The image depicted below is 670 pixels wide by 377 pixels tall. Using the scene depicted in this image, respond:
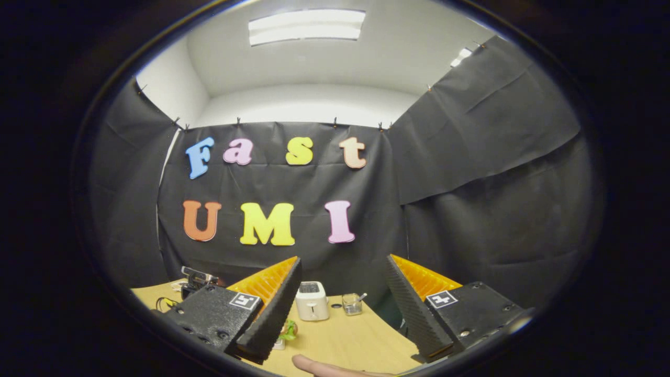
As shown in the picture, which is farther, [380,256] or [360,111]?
[360,111]

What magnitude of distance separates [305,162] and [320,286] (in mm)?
897

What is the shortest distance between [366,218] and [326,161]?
1.770ft

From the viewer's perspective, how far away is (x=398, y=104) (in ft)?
6.607

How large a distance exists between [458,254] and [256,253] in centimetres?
113.3

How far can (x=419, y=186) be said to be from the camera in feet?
3.121

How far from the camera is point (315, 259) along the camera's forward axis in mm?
941

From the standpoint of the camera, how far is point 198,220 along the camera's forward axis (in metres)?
0.847

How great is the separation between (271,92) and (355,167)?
1.658 meters

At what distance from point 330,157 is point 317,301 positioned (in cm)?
103.3

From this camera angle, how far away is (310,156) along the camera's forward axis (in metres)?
1.183

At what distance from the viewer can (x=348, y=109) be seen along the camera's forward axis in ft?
5.833

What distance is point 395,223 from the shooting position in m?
1.083

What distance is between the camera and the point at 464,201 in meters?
0.630

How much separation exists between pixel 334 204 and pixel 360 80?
7.334 feet

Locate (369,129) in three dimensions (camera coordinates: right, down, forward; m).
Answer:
(0.286, -0.625, 1.356)

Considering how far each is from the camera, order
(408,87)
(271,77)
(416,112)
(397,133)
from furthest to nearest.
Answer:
(408,87) → (271,77) → (397,133) → (416,112)

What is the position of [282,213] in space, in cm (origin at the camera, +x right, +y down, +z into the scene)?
(-34.3, 14.9, 101.7)

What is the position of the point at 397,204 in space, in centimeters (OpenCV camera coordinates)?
(42.4, 9.5, 113.3)

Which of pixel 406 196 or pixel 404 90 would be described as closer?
pixel 406 196

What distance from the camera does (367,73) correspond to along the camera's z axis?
184.5cm

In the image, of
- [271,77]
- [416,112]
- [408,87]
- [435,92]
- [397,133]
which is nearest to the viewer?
[435,92]

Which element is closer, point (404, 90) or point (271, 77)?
point (271, 77)
